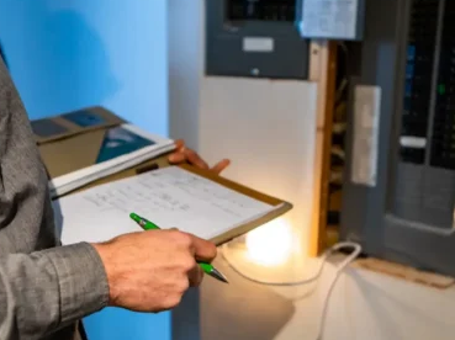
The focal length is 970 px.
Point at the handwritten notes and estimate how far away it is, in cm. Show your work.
Position in the image: (155, 206)
Edge pixels: (57, 211), (271, 206)
Apparent span = sqrt((271 - 57)^2 + (211 - 206)^2) = 214 px
Actual span ≈ 26.6 cm
Distance from the camera = focal length * actual span / apparent span = 970 * 26.6 / 214 = 120.6 cm
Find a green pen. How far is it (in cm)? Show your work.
Position in the image: (201, 265)
Edge pixels: (131, 213), (227, 282)
Apparent span = sqrt((227 - 131)^2 + (282 - 213)^2) = 118 px
Actual span ≈ 13.6 cm
Distance from the camera = focal length * actual span / apparent span = 970 * 13.6 / 118 = 111.8 cm
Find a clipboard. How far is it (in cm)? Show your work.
Position in the image: (210, 176)
Edge pixels: (67, 194), (284, 213)
Apparent span = sqrt((284 - 67)^2 + (213 - 194)^2) = 218 px
Actual span ≈ 27.8 cm
Distance from the camera = focal length * actual span / apparent span = 970 * 27.8 / 218 = 123.7 cm
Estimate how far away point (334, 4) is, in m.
1.368
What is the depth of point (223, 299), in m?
1.568
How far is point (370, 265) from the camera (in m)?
1.450
